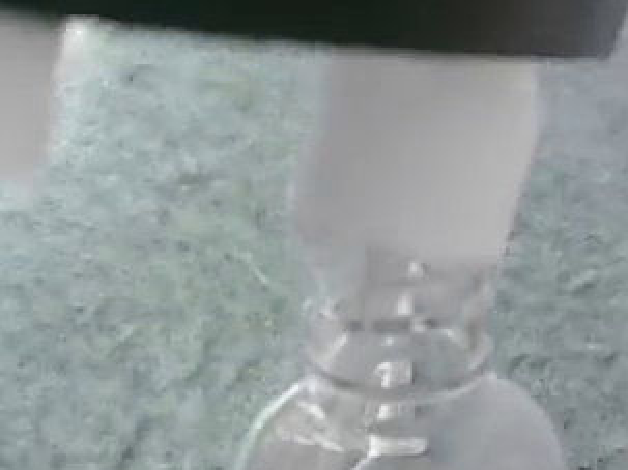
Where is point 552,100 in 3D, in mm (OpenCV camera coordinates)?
(110, -63, 430)

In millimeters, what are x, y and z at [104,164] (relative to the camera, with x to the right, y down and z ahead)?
(-84, -28, 403)

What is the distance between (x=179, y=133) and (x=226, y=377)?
142 millimetres

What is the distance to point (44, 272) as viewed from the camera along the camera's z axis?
355 mm

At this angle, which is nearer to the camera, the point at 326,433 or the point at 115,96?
the point at 326,433

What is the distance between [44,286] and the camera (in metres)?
0.35

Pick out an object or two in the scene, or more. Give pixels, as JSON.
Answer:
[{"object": "clear bottle", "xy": [392, 423]}]

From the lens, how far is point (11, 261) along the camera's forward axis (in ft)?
1.18

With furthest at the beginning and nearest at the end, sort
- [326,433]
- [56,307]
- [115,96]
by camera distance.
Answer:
[115,96] > [56,307] > [326,433]

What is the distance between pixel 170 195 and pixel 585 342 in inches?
6.84

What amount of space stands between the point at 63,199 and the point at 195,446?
13.7 centimetres

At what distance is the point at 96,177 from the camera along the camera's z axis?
39.7 cm

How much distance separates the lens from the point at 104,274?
352 millimetres

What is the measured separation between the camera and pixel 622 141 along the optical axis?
0.41 m

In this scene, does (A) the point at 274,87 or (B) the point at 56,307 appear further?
(A) the point at 274,87

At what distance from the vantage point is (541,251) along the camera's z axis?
0.35m

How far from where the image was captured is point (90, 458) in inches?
11.45

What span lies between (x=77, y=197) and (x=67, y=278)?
0.05 meters
